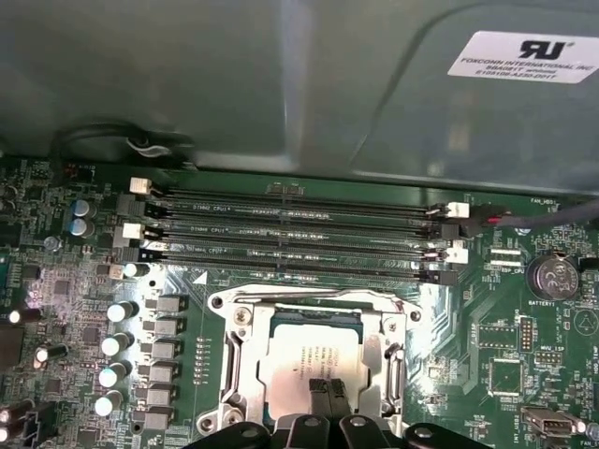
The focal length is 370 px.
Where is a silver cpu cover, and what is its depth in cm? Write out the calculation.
Pixel: (271, 359)
Edges: (223, 359), (404, 367)
Span in the image = √((404 − 223)² + (367 − 359)²) = 181 px
True span ≈ 8.3 cm
Distance from the camera = focal length × true span / span in the image = 370 × 8.3 / 181 = 17.0 cm
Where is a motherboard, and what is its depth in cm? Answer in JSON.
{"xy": [178, 303], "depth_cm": 16.8}
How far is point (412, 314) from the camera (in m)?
0.175
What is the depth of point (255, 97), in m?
0.111
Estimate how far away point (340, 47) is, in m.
0.078
